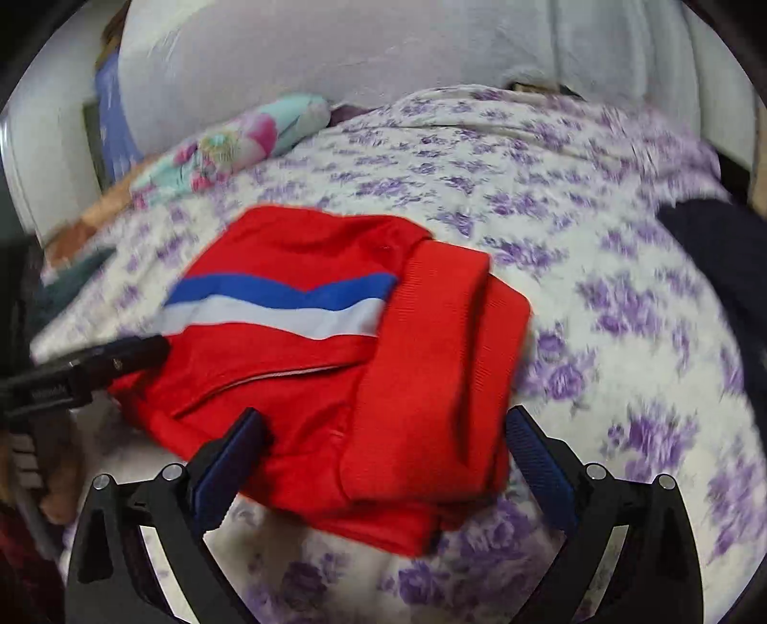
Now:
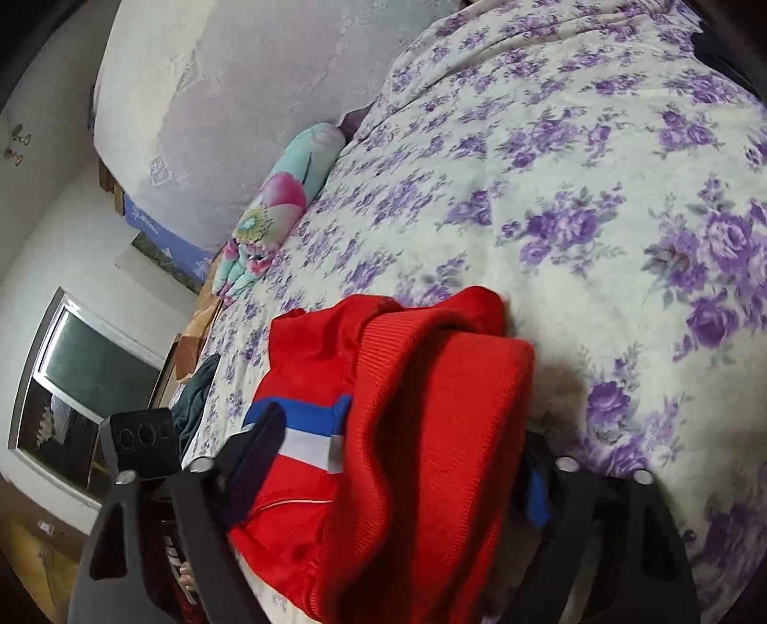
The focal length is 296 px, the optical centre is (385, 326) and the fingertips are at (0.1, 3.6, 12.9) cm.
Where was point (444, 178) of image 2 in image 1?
[434, 192]
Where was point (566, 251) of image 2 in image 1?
[526, 266]
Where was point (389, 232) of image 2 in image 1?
[374, 205]
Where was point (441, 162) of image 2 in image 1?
[432, 181]
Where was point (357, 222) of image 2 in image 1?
[332, 188]
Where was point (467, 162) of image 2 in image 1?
[456, 191]
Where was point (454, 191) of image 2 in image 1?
[442, 203]
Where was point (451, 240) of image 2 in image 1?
[439, 230]
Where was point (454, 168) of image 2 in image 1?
[444, 190]
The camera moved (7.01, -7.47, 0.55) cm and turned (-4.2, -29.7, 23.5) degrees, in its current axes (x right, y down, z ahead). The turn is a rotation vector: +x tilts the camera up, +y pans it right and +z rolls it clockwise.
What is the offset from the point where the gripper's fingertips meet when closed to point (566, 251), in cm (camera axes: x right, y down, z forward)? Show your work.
In image 1: (526, 266)
Lens distortion: large, but it mostly cancels out here
With the camera's turn undone = (526, 266) rotated by (4.2, 29.7, -23.5) degrees = (738, 81)
Shift in x = 738 − 566 = 172 px
Pixels from centre = 738 − 385 = 353 px
Depth = (focal length × move right − pixels from centre × move ahead) ÷ shift = (296 × 7.01 − 353 × 0.55) ÷ 172 = (2074.96 − 194.15) ÷ 172 = 1880.81 ÷ 172 = 10.9 cm
Right of the camera ≈ 7.9 cm
Down from the camera ≈ -3.3 cm
From the fingertips = (right, down, depth) − fingertips = (7.9, -3.3, 10.9) − (0.1, 3.6, 12.9) = (7.8, -6.9, -2.0) cm
Between the fingers? no
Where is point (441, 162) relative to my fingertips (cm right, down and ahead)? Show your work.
In image 1: (432, 181)
Lens distortion: too large to triangulate
Estimated depth ≈ 25.0 cm
Right of the camera ≈ 5.4 cm
Down from the camera ≈ -15.9 cm
From the fingertips = (right, down, depth) − fingertips = (5.4, -15.9, 25.0) − (0.1, 3.6, 12.9) = (5.3, -19.5, 12.1) cm
Between the fingers? no
